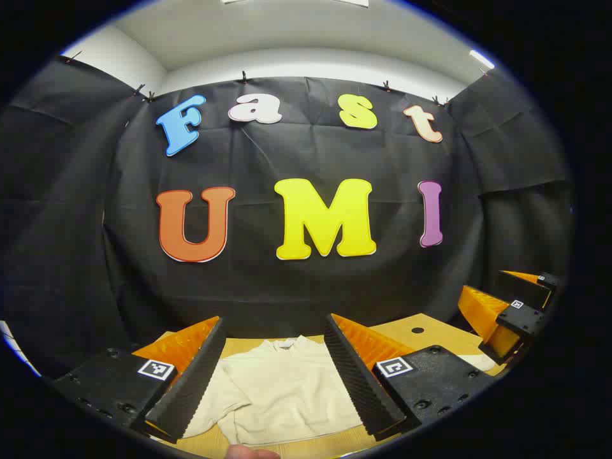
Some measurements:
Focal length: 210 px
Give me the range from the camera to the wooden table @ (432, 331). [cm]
57.5 cm
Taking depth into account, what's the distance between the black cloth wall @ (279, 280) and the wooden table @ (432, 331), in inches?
25.1 in
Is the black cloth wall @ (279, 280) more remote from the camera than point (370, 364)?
yes
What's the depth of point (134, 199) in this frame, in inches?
22.9 in
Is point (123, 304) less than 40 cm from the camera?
no
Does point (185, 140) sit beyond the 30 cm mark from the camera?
yes
